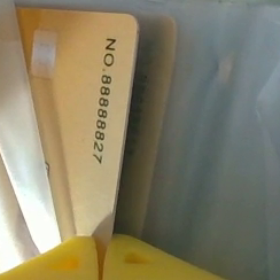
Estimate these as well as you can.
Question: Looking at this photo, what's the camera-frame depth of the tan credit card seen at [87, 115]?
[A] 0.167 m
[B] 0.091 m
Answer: B

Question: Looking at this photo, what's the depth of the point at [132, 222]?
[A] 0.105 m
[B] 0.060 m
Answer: A

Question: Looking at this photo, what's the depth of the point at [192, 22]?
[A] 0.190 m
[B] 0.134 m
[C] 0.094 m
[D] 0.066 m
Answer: C

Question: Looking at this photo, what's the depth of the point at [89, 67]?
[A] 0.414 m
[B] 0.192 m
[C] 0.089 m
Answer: C

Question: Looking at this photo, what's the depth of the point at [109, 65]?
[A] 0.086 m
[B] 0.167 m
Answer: A

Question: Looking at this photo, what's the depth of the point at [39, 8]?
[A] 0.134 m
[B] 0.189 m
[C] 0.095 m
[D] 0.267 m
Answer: C

